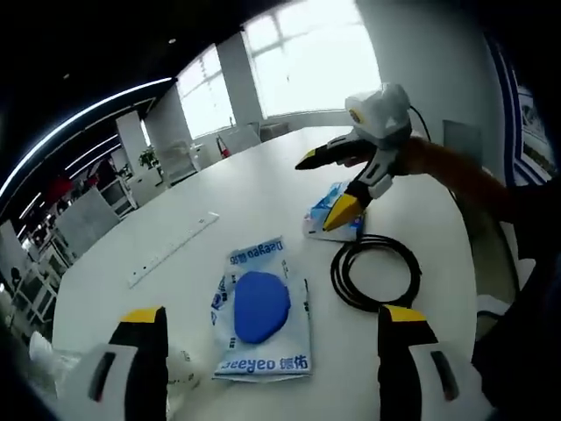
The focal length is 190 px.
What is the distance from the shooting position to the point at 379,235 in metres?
0.273

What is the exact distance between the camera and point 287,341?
0.562 feet

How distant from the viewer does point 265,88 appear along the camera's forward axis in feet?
7.404

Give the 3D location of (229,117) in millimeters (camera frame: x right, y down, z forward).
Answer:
(-891, -1959, 2978)

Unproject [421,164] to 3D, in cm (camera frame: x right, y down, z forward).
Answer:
(18.9, -7.6, 18.0)

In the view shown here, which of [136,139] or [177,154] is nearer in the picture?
[177,154]

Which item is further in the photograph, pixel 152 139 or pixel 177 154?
pixel 152 139

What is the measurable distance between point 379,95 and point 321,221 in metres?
0.212

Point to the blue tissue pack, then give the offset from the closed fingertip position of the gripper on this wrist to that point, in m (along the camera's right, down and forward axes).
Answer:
(320,213), offset (0.073, -0.065, 0.171)

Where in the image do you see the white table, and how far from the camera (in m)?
[263, 189], 0.553 m

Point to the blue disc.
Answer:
(260, 307)

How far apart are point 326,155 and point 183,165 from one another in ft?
8.460

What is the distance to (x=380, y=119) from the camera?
0.521ft

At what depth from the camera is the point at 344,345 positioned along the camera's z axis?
0.164 m

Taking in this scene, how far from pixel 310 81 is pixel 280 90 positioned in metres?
0.500

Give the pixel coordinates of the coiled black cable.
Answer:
(374, 269)

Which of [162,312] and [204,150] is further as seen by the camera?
[204,150]

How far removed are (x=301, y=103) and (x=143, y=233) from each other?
2454mm

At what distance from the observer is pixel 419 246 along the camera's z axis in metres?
0.243

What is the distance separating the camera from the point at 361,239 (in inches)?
11.12

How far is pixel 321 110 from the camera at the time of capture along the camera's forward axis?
79.04 inches
